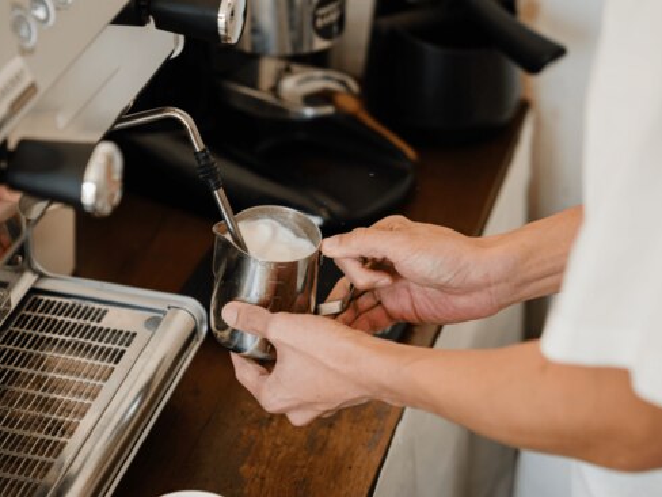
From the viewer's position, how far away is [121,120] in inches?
27.7

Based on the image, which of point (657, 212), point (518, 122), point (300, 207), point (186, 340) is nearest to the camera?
point (657, 212)

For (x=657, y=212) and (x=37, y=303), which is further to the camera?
(x=37, y=303)

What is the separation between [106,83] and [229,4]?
0.10 m

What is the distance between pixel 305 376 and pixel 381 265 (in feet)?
0.54

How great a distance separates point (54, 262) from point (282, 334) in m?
0.35

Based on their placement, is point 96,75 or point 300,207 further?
point 300,207

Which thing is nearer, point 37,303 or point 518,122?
point 37,303

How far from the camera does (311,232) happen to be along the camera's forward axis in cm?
78

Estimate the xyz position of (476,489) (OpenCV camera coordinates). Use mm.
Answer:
(186, 307, 1300)

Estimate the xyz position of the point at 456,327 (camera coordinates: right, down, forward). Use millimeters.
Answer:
(135, 85, 1096)

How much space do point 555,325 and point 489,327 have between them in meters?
0.70

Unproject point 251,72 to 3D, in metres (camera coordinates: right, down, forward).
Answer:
(-0.10, -0.22, 1.26)

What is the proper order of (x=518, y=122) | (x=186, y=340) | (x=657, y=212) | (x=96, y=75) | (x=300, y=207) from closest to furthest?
(x=657, y=212), (x=96, y=75), (x=186, y=340), (x=300, y=207), (x=518, y=122)

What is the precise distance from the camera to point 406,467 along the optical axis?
94cm

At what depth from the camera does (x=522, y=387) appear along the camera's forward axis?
599 millimetres

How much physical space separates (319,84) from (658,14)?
783 mm

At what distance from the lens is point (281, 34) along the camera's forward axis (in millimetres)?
1140

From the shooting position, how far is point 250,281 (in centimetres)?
75

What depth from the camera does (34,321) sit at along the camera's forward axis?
32.7 inches

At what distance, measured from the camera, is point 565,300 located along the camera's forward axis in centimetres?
55

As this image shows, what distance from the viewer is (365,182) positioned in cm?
118

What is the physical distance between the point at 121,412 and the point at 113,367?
0.05m
